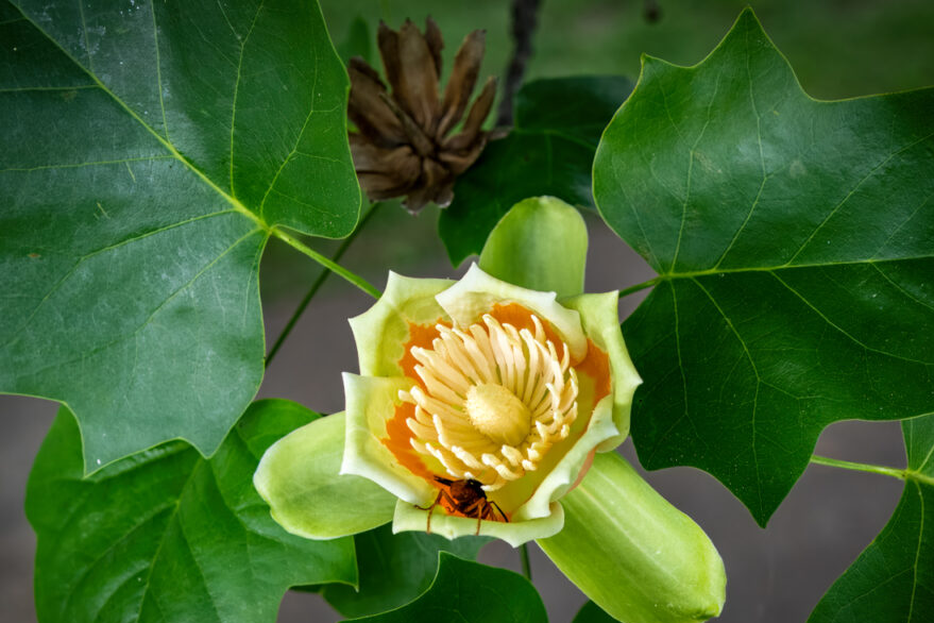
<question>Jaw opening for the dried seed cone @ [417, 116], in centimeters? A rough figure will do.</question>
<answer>3</answer>
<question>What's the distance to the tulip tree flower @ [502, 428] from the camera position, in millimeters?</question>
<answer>230</answer>
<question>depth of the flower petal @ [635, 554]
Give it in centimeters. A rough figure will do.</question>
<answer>22</answer>
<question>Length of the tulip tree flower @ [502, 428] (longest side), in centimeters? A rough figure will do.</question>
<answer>9</answer>
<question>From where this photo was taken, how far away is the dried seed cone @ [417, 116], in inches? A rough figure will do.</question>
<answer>11</answer>
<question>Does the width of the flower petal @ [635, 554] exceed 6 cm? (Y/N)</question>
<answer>N.</answer>
